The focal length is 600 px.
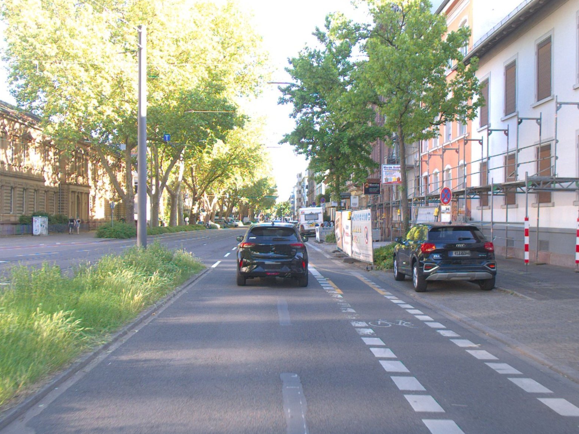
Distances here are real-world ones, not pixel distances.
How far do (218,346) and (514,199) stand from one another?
1747cm

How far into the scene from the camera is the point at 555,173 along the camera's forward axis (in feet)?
61.5

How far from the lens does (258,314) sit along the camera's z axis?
999 centimetres

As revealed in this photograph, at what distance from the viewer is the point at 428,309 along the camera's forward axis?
11.0m

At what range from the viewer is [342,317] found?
973 cm

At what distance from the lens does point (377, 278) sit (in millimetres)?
16734

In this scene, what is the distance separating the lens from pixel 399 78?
17752 mm

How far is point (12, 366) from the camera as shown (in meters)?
5.28

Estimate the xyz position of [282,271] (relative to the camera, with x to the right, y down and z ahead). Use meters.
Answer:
(-0.15, 1.16, 13.33)

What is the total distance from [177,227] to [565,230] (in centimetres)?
6165

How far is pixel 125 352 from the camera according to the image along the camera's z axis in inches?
271

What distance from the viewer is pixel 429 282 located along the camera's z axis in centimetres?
1352

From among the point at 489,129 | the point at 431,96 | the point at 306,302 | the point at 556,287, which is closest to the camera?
the point at 306,302

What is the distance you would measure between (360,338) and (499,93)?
18.1m

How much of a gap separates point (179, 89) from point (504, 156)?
3381 cm

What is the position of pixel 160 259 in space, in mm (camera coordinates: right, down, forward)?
(-3119, 976, 14466)

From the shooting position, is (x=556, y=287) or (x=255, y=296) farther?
(x=556, y=287)

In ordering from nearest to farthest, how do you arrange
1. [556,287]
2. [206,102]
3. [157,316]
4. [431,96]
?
[157,316] → [556,287] → [431,96] → [206,102]

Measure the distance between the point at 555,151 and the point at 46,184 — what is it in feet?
180

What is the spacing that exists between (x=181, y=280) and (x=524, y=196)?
1306cm

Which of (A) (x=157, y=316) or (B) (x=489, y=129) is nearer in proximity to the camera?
(A) (x=157, y=316)

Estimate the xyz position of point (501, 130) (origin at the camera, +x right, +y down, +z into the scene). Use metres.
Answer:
(7.63, -2.97, 21.57)

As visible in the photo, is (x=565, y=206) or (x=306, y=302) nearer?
(x=306, y=302)
